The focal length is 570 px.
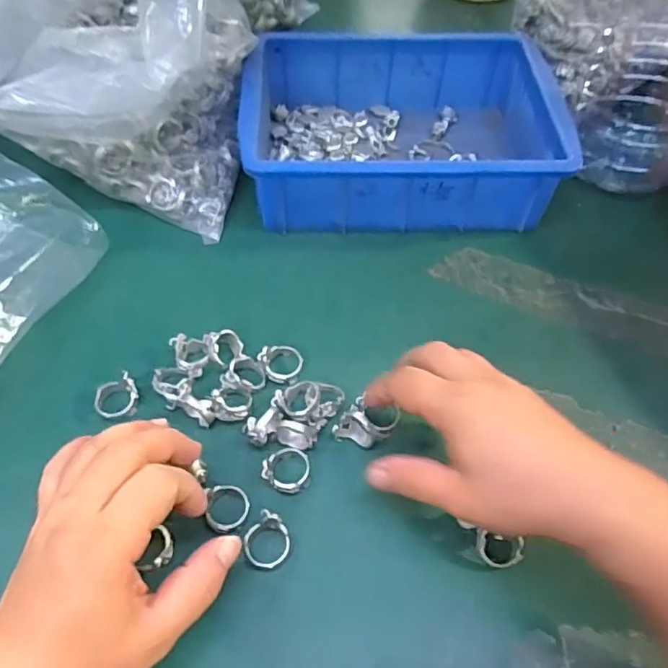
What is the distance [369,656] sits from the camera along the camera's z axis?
0.949 feet

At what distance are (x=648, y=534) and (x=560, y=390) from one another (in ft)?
0.520

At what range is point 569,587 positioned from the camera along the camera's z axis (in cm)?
30.5

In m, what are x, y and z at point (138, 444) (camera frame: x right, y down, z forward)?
(-0.092, 0.052, 0.268)

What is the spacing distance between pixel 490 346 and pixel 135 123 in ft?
0.972

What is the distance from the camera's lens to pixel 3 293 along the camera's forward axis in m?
0.347

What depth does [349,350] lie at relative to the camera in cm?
39.6

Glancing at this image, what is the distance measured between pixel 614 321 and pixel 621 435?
0.089m

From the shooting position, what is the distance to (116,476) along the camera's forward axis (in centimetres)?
25.7

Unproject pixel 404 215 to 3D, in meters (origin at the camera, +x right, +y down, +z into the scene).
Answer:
(0.054, -0.092, 0.441)

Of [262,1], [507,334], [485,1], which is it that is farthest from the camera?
[485,1]

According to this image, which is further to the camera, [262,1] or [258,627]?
[262,1]

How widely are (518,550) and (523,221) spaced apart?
0.248m

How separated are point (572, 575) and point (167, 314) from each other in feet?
1.016

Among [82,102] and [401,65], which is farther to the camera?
[401,65]

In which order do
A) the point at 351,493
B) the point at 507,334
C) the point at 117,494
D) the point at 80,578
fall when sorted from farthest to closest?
1. the point at 507,334
2. the point at 351,493
3. the point at 117,494
4. the point at 80,578

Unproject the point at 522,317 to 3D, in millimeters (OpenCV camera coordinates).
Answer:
(136, -12, 412)

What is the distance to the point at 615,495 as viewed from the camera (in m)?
0.238

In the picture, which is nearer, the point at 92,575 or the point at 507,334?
the point at 92,575

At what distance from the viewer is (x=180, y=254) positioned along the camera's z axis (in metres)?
0.445

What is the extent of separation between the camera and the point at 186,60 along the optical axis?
14.21 inches

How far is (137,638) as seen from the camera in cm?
23.7

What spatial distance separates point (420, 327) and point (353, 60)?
25.4 centimetres
